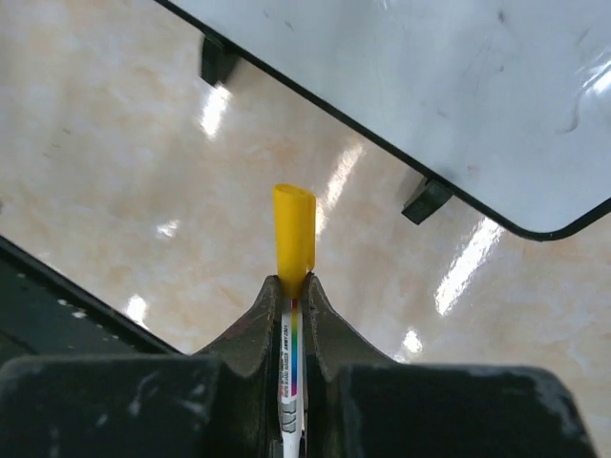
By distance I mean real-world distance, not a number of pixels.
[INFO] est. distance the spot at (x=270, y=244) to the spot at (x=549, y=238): 16.6 cm
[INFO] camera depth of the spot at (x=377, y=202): 23.9 cm
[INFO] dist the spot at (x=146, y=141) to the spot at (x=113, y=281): 11.5 cm
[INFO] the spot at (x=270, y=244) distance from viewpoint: 26.2 cm
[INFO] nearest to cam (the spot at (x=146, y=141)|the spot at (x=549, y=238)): The spot at (x=549, y=238)
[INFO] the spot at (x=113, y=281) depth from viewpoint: 29.8 cm
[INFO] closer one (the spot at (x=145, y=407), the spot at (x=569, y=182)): The spot at (x=145, y=407)
